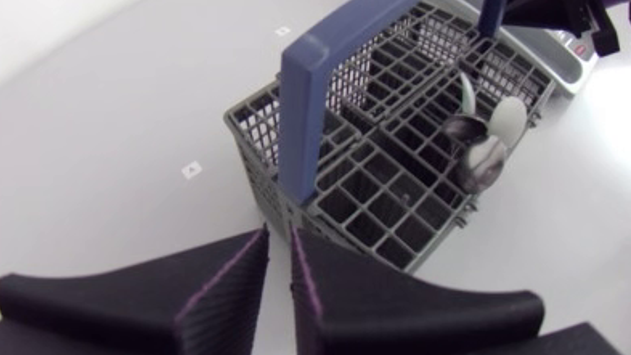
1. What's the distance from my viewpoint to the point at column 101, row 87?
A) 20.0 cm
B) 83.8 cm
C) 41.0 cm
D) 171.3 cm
C) 41.0 cm
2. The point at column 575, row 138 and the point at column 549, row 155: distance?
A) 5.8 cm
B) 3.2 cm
A) 5.8 cm
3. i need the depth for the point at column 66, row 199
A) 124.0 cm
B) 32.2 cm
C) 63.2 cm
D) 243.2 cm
B) 32.2 cm
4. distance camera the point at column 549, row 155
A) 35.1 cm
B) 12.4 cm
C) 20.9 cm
A) 35.1 cm
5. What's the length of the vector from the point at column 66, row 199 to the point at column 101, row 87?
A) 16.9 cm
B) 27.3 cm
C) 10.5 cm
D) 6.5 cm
A) 16.9 cm
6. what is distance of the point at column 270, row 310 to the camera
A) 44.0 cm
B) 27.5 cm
B) 27.5 cm
